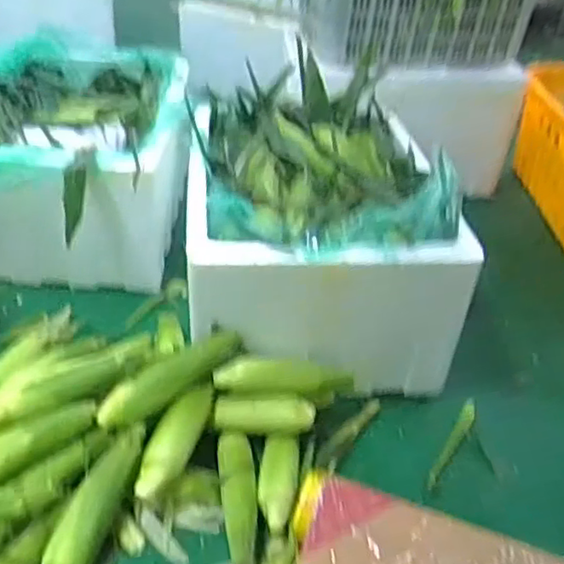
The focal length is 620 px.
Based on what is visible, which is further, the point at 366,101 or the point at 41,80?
the point at 41,80

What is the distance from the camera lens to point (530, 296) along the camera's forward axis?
1.44 meters

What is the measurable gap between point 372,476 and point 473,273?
14.82 inches

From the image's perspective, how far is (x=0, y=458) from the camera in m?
0.86

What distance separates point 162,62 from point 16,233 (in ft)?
2.01

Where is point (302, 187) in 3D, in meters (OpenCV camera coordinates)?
(0.037, -0.174, 1.137)

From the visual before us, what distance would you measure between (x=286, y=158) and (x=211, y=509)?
65.3cm

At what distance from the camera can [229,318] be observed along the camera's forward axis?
108.1 centimetres

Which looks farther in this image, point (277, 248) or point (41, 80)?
point (41, 80)

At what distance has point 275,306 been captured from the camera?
103.6 centimetres

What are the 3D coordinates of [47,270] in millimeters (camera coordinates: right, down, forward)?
(-495, -24, 1293)

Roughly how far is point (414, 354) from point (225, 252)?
0.38 m

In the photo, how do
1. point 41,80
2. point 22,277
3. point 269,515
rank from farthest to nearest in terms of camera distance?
point 41,80
point 22,277
point 269,515

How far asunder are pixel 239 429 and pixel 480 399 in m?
0.74

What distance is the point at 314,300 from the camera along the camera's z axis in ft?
3.27

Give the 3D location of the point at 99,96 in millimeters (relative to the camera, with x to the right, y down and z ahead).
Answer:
(-479, -486, 1596)

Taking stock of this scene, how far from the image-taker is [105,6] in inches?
75.33

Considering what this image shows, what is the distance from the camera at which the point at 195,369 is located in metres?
0.97

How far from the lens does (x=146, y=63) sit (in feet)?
5.24

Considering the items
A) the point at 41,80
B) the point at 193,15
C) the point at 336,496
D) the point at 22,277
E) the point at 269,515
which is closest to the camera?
the point at 336,496

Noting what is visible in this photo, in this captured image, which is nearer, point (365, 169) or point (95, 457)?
point (95, 457)

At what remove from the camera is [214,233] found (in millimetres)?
1003

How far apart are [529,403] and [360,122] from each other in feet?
2.32
